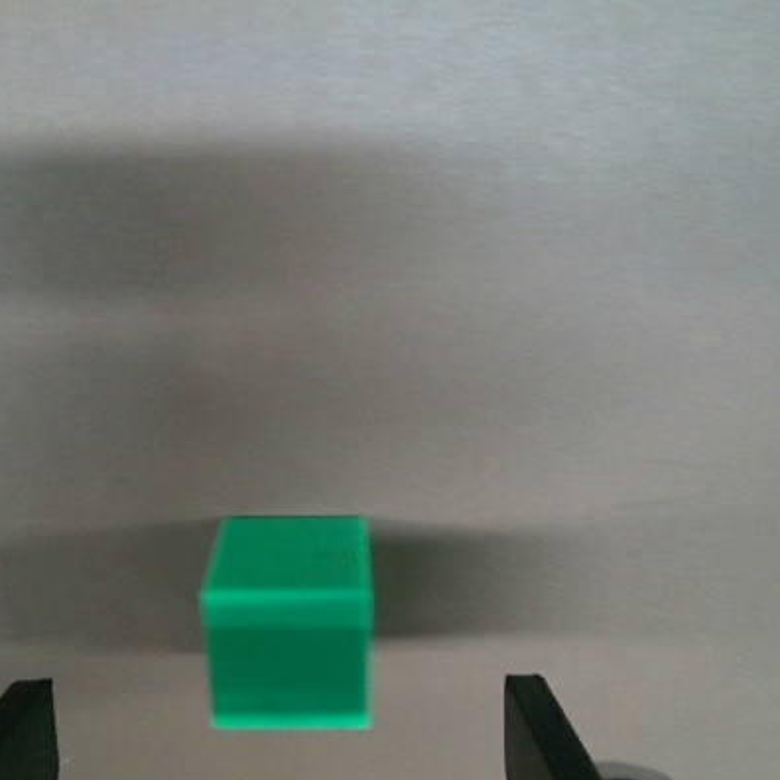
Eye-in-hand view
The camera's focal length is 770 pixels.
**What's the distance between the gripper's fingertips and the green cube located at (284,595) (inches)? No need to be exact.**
1

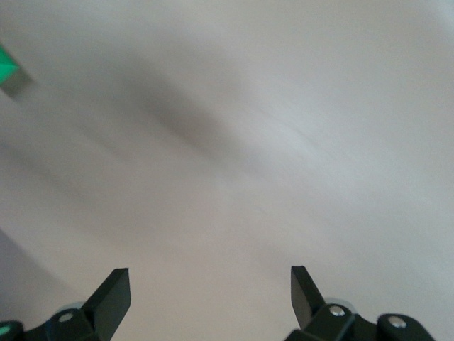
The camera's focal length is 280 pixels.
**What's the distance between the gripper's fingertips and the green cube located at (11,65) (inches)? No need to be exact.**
12

